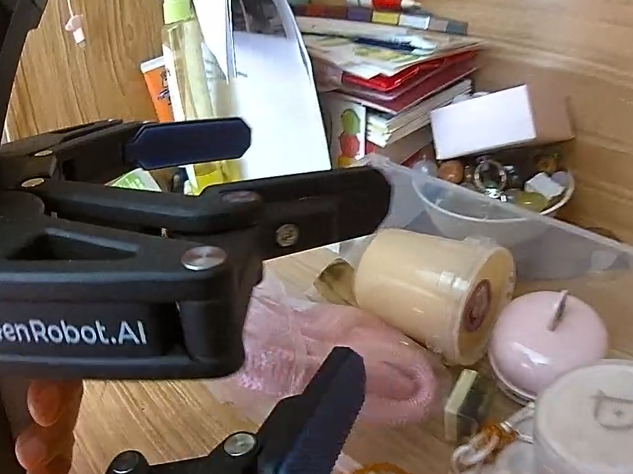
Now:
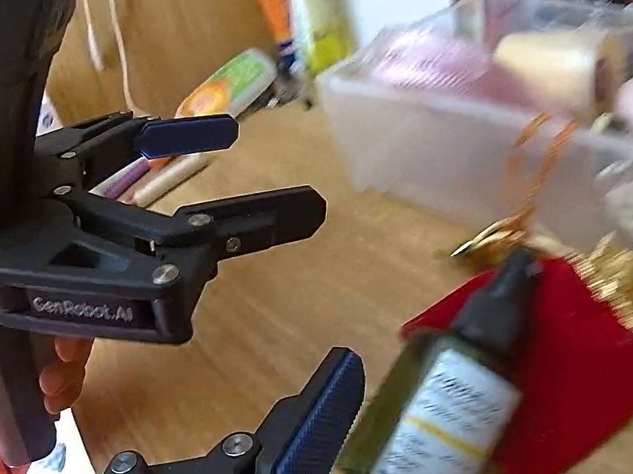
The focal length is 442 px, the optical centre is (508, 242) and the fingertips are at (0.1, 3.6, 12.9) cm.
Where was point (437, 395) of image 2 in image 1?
out of view
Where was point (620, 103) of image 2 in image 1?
[498, 334]
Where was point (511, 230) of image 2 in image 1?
out of view
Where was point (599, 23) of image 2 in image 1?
[489, 217]
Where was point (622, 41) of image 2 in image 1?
[510, 256]
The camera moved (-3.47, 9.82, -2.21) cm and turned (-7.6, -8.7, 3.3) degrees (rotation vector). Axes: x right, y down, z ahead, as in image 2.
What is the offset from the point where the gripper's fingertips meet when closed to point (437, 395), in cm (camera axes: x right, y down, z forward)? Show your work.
In image 1: out of view, so can't triangulate
Depth by eye ≈ 11.2 cm
Right of the camera ≈ -1.9 cm
Down from the camera ≈ 4.1 cm
From the fingertips = (right, down, depth) − fingertips = (-1.9, 4.1, 11.2) − (0.1, 3.6, 12.9) = (-2.0, 0.5, -1.7) cm
Between the fingers? yes
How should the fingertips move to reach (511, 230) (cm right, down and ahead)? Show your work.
In image 1: out of view, so can't triangulate
Depth by eye ≈ 18.2 cm
Right of the camera = (x − centre x) × depth / focal length = (511 − 508) × 18.2 / 442 = 0.1 cm
Down from the camera = (y − centre y) × depth / focal length = (230 − 242) × 18.2 / 442 = -0.5 cm
From the fingertips = (right, down, depth) − fingertips = (0.1, -0.5, 18.2) − (0.1, 3.6, 12.9) = (0.0, -4.1, 5.3) cm
Between the fingers? no
